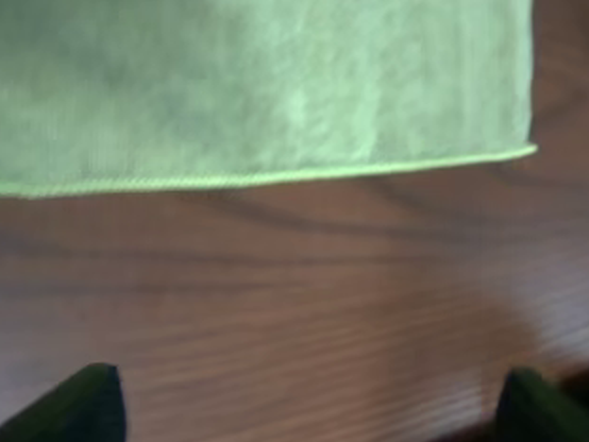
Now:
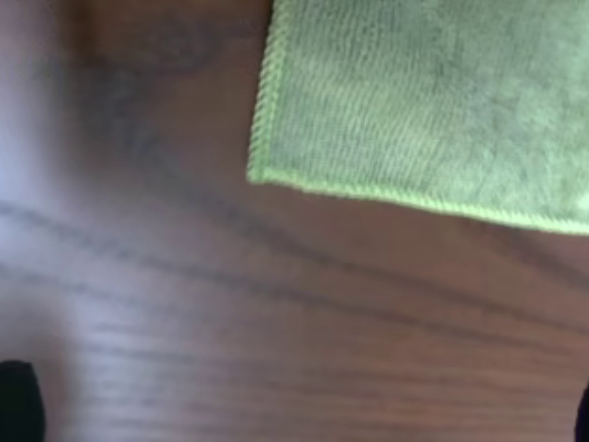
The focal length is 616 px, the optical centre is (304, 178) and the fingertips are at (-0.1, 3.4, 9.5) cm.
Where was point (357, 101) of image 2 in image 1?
[52, 115]
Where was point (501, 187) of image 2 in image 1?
[192, 158]
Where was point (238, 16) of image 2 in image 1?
out of view
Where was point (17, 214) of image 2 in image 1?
out of view
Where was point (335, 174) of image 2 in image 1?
[54, 177]
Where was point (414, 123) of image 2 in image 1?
[105, 123]
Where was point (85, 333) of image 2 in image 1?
out of view
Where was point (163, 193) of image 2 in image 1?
out of view
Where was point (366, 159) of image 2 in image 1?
[76, 159]
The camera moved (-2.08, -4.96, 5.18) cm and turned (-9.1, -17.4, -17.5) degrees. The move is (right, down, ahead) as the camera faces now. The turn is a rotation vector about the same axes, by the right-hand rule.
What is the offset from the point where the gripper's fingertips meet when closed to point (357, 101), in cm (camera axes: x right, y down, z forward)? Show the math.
Match in image 1: (52, 115)
Lens distortion: small
Corrected for the turn = (52, 115) rotated by (9.1, 17.4, 17.5) degrees = (288, -22)
Shift in y = -22 - 101 = -123 px
Pixels from centre = -22 - 178 = -200 px
Depth = (focal length × move down - pixels from centre × move ahead) / shift = (616 × (-4.96) - (-200) × 5.18) / (-123) = (-3055.36 - (-1036)) / (-123) = -2019.36 / (-123) = 16.4 cm
Right of the camera = (x - centre x) × depth / focal length = (357 - 304) × 16.4 / 616 = 1.4 cm
Down from the camera = (y - centre y) × depth / focal length = (101 - 178) × 16.4 / 616 = -2.0 cm
From the fingertips = (right, down, depth) - fingertips = (1.4, -2.0, 16.4) - (-0.1, 3.4, 9.5) = (1.5, -5.4, 6.9) cm
Would closing now pinch that exact spot? no
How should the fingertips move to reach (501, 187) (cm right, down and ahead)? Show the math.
Match in image 1: (192, 158)
Lens distortion: small
Corrected for the turn = (192, 158) rotated by (9.1, 17.4, 17.5) degrees = (404, 55)
Shift in y = 55 - 187 = -132 px
Pixels from centre = 55 - 178 = -123 px
Depth = (focal length × move down - pixels from centre × move ahead) / shift = (616 × (-4.96) - (-123) × 5.18) / (-132) = (-3055.36 - (-637.14)) / (-132) = -2418.22 / (-132) = 18.3 cm
Right of the camera = (x - centre x) × depth / focal length = (501 - 304) × 18.3 / 616 = 5.9 cm
Down from the camera = (y - centre y) × depth / focal length = (187 - 178) × 18.3 / 616 = 0.3 cm
From the fingertips = (right, down, depth) - fingertips = (5.9, 0.3, 18.3) - (-0.1, 3.4, 9.5) = (6.0, -3.1, 8.8) cm
Would closing now pinch that exact spot? no
